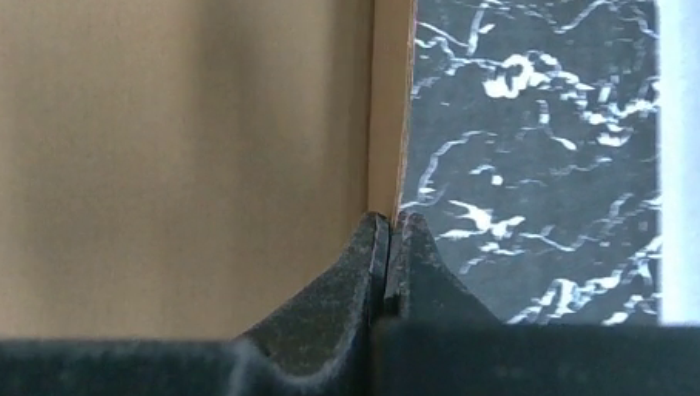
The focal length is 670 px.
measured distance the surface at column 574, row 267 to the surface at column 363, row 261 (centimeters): 38
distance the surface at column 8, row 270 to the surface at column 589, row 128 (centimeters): 37
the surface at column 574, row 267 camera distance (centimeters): 46
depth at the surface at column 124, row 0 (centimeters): 19
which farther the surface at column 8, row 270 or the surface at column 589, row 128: surface at column 589, row 128
